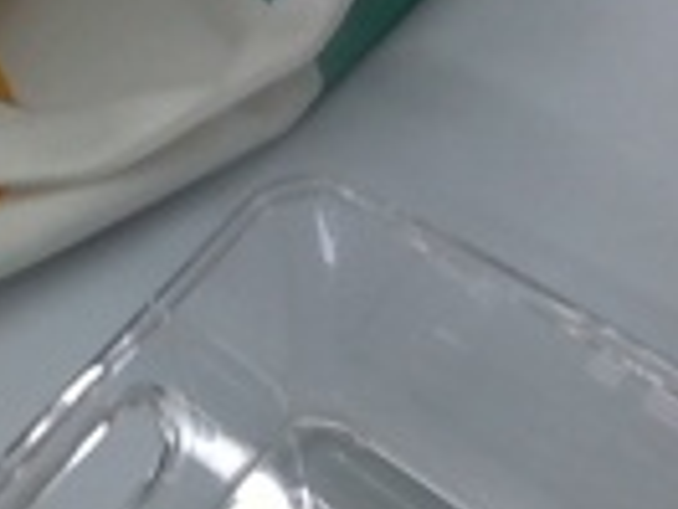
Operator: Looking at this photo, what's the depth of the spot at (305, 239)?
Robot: Roughly 24.5 centimetres
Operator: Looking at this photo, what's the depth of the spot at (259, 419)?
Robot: Roughly 22.5 centimetres
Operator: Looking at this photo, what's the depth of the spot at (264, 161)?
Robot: Roughly 25.4 centimetres
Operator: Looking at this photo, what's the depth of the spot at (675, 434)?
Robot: Roughly 22.2 centimetres
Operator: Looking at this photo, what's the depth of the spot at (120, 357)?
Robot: Roughly 23.1 centimetres
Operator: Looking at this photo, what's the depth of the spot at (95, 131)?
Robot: Roughly 23.0 centimetres
